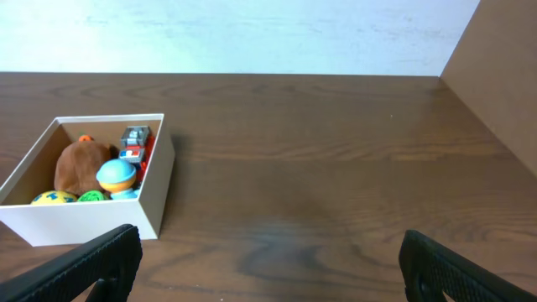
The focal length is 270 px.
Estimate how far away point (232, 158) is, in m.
0.55
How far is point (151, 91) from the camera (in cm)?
70.4
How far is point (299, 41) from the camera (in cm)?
72.3
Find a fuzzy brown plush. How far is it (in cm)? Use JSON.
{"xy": [85, 155], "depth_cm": 42.4}
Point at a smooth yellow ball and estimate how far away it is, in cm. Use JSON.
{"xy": [53, 197], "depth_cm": 38.2}
